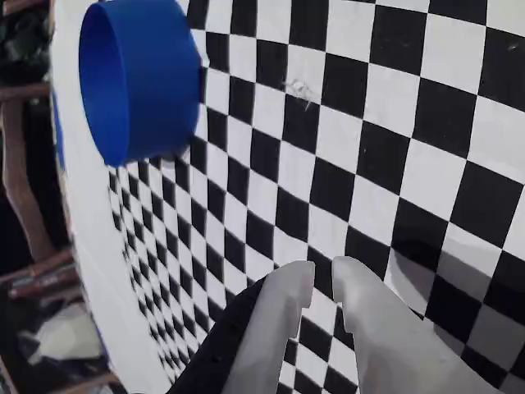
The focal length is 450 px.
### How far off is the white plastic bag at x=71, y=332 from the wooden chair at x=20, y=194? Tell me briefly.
Straight line: 27.8 inches.

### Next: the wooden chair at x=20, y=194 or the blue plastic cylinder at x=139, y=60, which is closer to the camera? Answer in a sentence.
The blue plastic cylinder sits closer.

